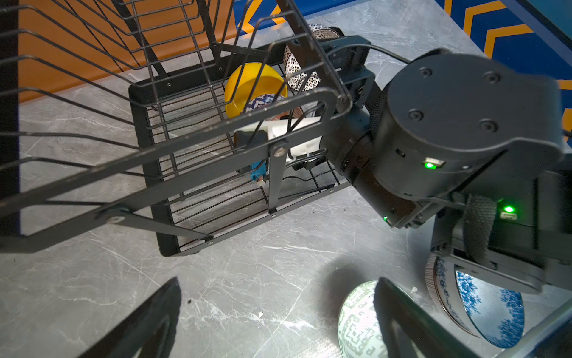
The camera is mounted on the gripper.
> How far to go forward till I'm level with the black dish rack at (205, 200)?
In the pointing direction, the distance still to close between the jaws and the black dish rack is 23.4 centimeters.
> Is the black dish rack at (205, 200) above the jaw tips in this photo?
Yes.
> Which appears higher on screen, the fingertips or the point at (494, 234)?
The point at (494, 234) is higher in the frame.
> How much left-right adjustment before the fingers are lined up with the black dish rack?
Lining my fingers up with the black dish rack takes a sideways move of 12.4 centimeters to the left.
